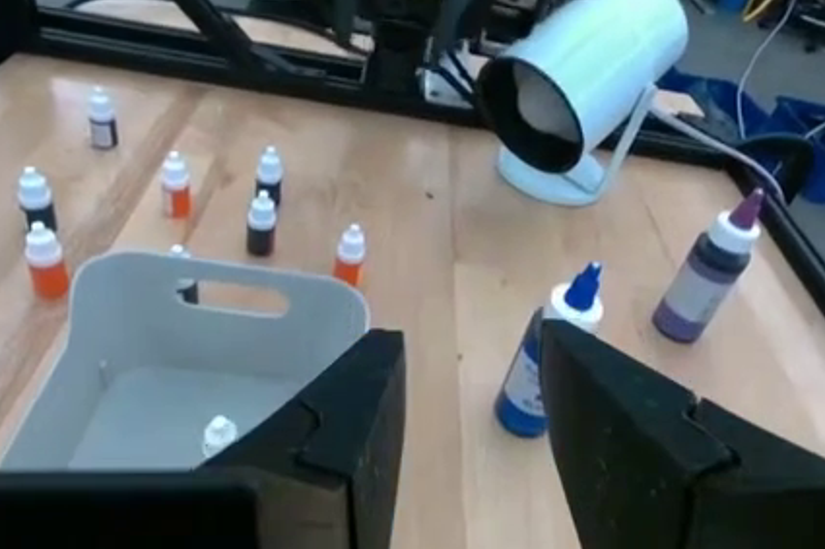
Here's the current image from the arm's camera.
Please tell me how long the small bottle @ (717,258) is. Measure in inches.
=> close to 4.5in
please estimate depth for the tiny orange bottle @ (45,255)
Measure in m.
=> Maybe 0.356m.
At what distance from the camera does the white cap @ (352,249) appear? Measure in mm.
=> It's 407mm away.
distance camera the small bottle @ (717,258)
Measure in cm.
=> 39.4cm from the camera.
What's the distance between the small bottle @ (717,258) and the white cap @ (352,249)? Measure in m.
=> It comes to 0.230m.
